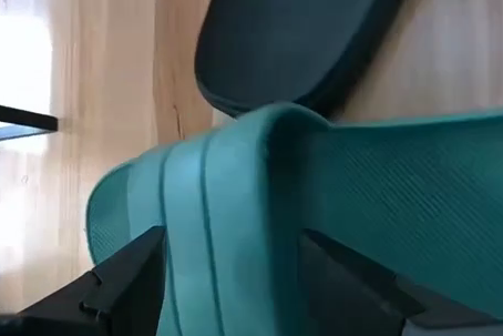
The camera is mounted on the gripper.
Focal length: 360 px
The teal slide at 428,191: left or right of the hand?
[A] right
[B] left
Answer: A
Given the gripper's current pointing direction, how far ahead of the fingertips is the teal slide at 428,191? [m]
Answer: 0.011 meters
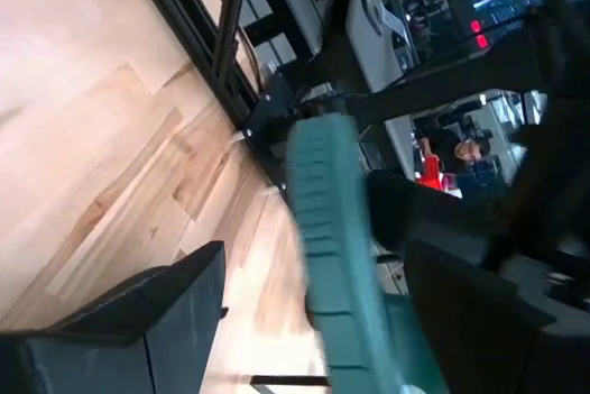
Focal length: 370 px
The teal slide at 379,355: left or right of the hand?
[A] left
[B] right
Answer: B
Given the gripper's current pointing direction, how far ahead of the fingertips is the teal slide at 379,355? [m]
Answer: 0.017 meters
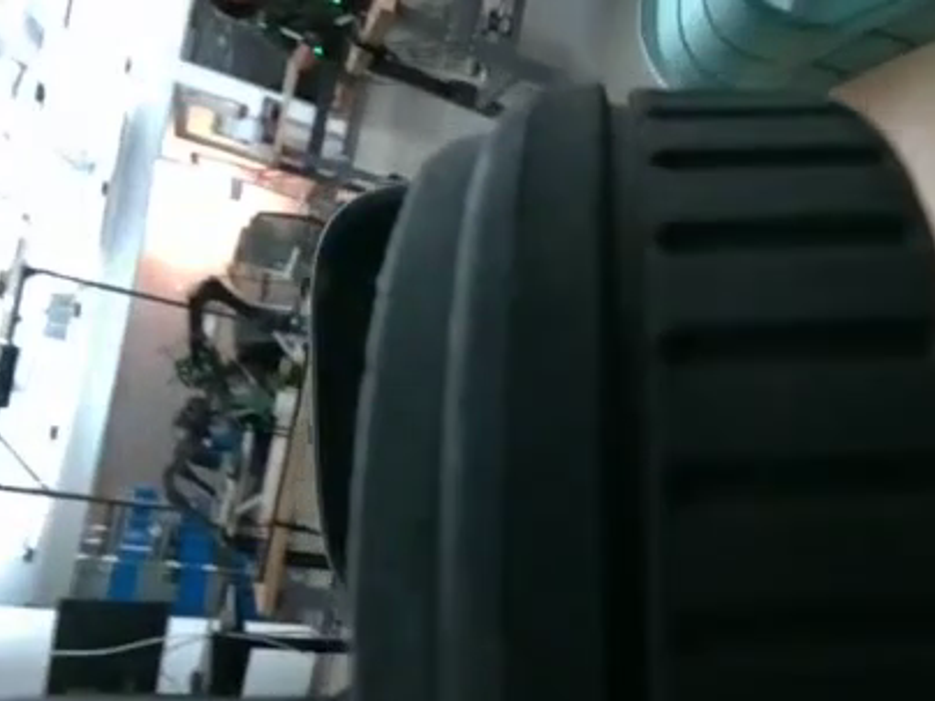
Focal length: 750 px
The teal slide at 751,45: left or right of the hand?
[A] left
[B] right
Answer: B
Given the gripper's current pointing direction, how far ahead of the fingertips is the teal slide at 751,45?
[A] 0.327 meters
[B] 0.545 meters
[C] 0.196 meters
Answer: C
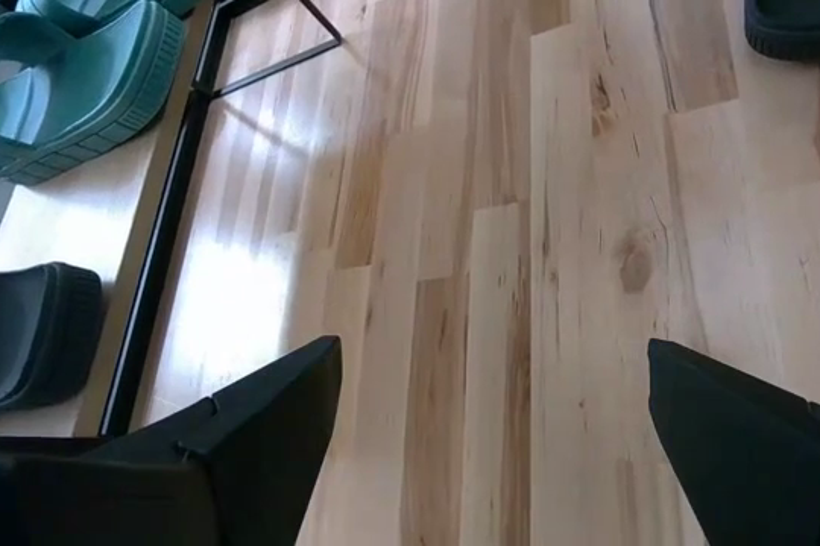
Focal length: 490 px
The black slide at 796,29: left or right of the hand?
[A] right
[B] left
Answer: A
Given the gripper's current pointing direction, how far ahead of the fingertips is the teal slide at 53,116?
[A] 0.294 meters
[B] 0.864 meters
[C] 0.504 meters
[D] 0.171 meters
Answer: A
